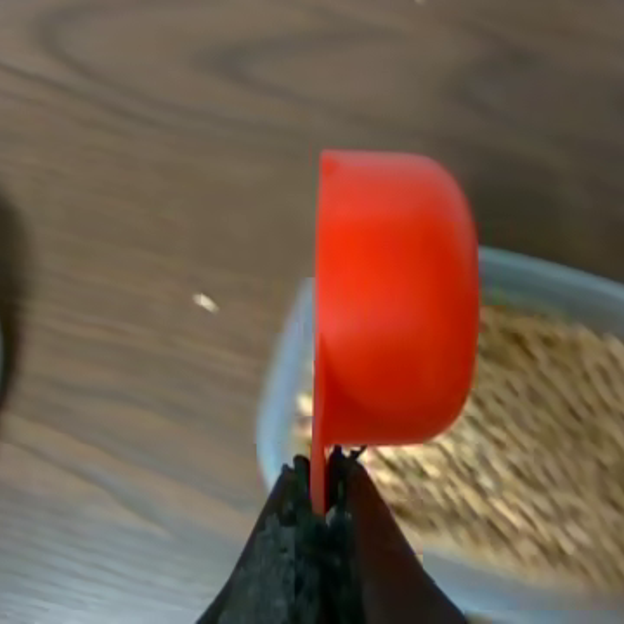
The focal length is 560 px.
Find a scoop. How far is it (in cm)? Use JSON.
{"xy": [394, 224], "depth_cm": 9.5}
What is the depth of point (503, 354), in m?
0.22
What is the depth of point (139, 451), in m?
0.26
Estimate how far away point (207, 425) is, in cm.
26.6
